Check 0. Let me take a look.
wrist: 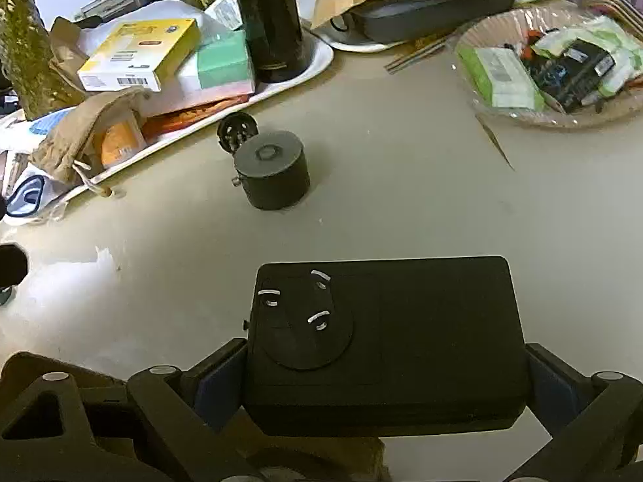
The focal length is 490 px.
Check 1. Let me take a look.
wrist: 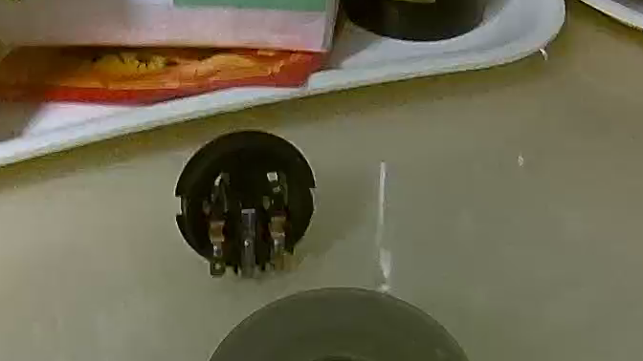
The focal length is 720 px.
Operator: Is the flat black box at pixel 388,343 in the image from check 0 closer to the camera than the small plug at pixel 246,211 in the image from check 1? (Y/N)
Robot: Y
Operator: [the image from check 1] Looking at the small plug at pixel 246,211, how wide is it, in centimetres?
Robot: 3.9 centimeters
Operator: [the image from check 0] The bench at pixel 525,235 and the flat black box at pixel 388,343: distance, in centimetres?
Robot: 25.6 centimeters
